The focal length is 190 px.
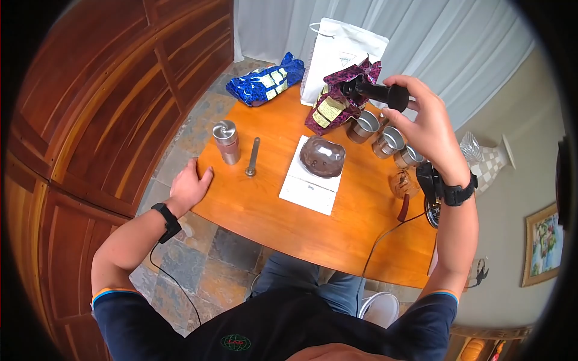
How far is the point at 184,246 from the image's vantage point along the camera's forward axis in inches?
40.16

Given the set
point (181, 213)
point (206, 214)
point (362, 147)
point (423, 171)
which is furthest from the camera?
point (362, 147)

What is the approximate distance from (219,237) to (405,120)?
113.7 cm

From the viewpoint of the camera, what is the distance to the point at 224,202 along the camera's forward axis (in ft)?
1.39

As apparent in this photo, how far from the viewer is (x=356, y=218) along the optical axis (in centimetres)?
45.2

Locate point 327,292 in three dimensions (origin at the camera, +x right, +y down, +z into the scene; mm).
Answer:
(134, 379, 554)

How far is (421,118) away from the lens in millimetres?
176

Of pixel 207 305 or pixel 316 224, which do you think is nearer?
pixel 316 224

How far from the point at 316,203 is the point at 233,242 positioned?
0.83 metres

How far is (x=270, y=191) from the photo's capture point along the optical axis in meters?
0.45

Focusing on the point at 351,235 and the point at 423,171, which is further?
the point at 351,235

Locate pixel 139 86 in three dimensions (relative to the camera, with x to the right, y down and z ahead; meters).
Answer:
(-0.861, -0.555, 0.698)

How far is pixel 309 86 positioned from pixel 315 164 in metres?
0.24

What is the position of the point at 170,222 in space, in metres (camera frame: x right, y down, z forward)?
(-0.255, 0.085, 0.335)

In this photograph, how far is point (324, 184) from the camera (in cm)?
45.2

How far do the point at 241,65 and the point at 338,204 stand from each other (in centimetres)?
179.4

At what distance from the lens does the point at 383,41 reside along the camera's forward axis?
0.33 metres

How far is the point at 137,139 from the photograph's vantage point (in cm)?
86.4

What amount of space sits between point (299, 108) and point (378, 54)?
0.30 m

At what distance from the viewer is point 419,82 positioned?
0.546 ft

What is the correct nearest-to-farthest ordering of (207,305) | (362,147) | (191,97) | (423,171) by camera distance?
(423,171)
(362,147)
(207,305)
(191,97)

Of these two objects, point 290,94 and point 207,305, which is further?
point 207,305

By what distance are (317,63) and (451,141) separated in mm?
395
